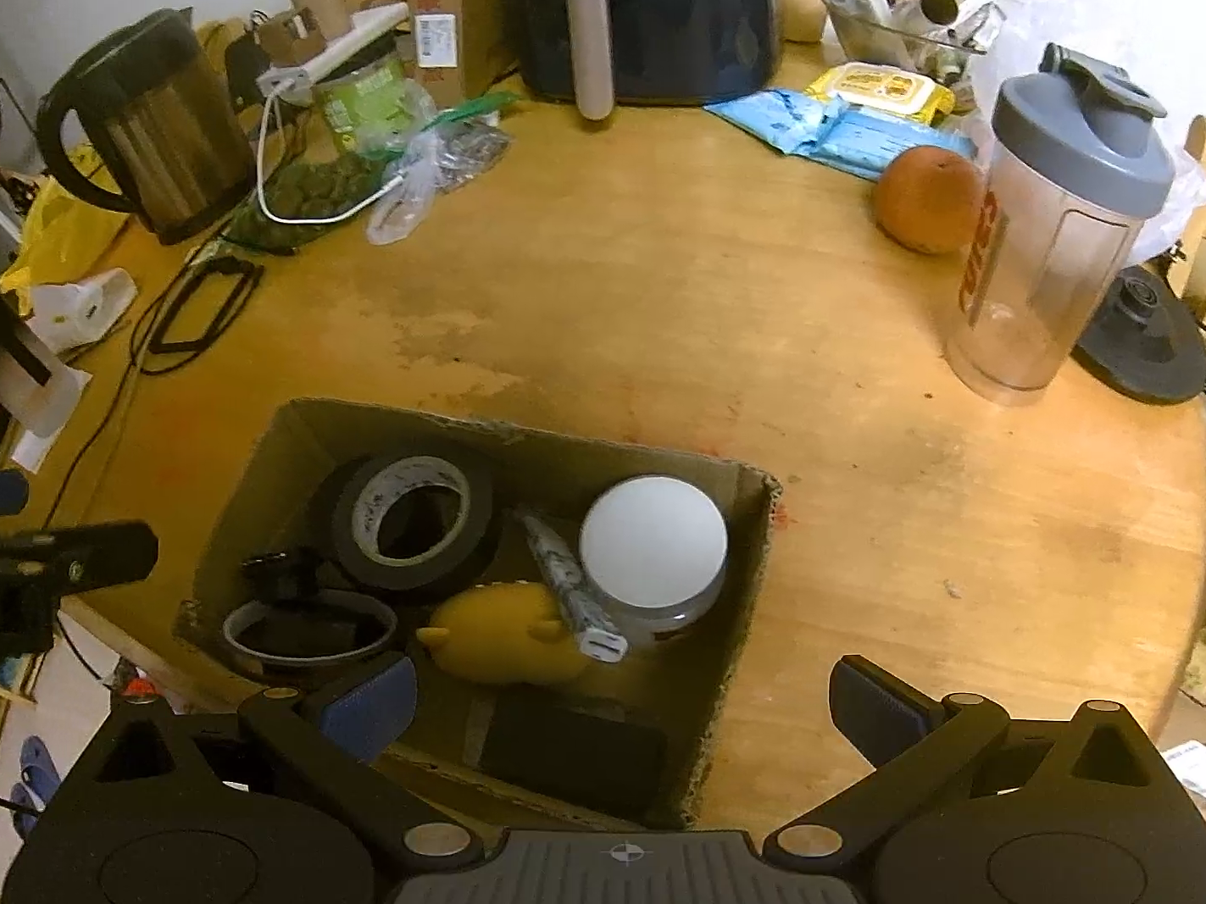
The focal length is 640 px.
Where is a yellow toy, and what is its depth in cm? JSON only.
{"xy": [506, 635], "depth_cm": 23.2}
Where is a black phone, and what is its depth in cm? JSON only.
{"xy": [575, 754], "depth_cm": 23.5}
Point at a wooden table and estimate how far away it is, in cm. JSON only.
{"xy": [674, 299], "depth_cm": 38.5}
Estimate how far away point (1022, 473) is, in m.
0.299
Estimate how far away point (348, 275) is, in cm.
44.2
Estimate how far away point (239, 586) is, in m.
0.260
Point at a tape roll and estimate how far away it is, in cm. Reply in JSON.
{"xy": [415, 529], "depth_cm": 26.7}
